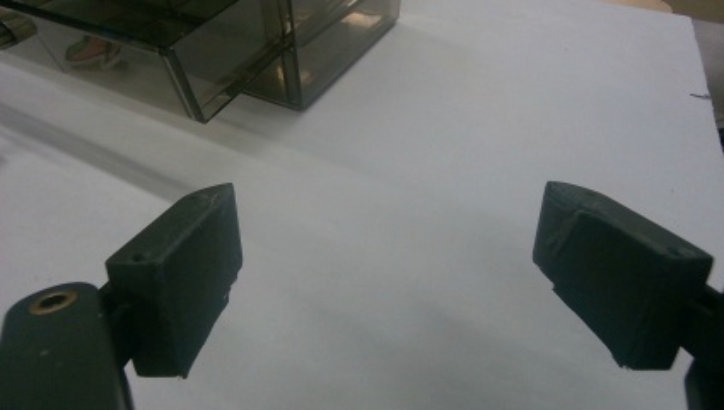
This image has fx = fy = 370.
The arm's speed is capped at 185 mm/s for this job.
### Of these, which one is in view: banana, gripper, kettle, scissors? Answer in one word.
Gripper

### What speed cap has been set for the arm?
185 mm/s

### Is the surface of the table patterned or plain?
The tabletop is plain and white, with no printed pattern.

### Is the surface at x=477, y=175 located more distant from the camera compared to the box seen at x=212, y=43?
yes

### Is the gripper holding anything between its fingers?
No, the space between the gripper's fingers is empty.

